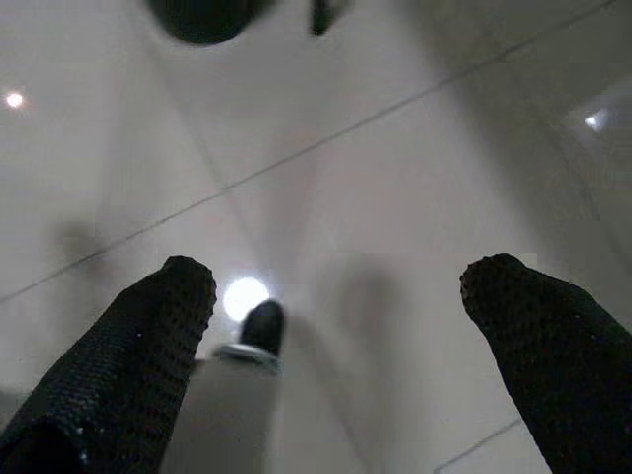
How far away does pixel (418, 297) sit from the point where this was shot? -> About 64.2 cm
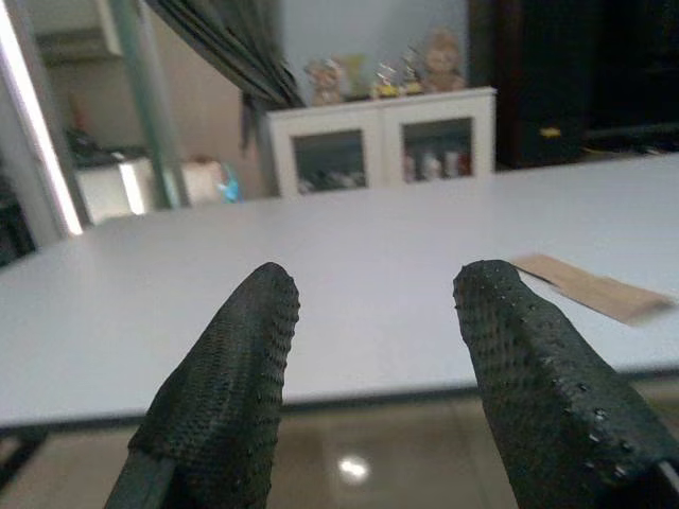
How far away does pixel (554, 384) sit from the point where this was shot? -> About 6.1 cm
